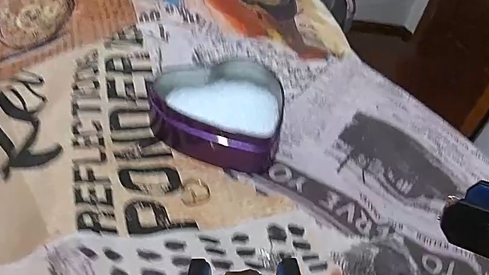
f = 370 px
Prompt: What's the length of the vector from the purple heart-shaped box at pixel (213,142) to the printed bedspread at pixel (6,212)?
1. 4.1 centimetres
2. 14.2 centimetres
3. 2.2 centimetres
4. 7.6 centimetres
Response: 2

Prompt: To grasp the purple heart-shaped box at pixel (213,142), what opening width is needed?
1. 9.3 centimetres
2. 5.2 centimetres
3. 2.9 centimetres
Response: 1

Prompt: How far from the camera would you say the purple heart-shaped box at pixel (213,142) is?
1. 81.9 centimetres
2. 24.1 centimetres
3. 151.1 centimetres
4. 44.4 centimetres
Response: 2

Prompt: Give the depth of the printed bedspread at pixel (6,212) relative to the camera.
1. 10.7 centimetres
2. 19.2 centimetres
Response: 2

